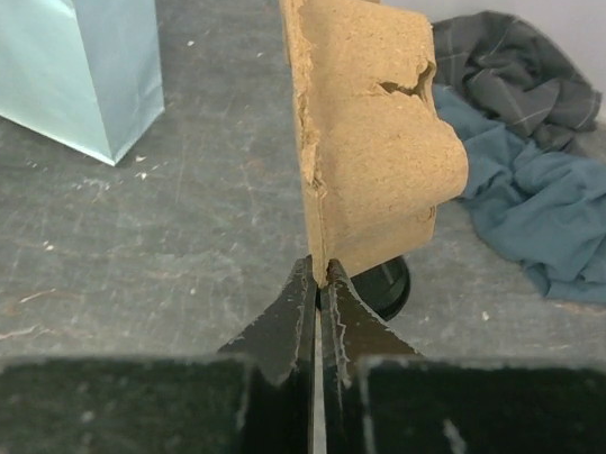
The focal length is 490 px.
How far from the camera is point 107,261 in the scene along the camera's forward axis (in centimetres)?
53.8

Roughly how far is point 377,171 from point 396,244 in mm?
38

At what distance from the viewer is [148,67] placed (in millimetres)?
554

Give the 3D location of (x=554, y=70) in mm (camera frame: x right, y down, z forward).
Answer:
(363, -226, 675)

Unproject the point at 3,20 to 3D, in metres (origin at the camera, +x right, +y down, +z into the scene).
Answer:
(-0.274, -0.189, 0.449)

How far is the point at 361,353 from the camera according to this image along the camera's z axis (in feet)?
0.256

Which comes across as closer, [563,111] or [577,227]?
[577,227]

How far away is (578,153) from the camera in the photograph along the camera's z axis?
0.649 meters

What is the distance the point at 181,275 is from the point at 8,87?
0.280 m

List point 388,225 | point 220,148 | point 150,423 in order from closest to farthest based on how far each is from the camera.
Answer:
point 150,423, point 388,225, point 220,148

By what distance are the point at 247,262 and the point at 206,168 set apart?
135 millimetres

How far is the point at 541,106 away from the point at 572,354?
1.029 ft

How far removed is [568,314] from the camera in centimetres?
56.9

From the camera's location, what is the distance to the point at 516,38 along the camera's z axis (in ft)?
2.156

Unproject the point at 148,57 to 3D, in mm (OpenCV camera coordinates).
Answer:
(-172, -189, 545)

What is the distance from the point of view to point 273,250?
0.564 meters

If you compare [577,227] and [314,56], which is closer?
[314,56]

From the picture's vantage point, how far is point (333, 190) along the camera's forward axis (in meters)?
0.122

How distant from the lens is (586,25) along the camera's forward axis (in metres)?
0.636

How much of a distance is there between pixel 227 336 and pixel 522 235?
353mm

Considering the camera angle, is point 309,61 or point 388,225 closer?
point 309,61

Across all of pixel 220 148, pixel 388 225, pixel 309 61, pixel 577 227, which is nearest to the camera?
pixel 309 61

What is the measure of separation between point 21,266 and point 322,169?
1.672 ft
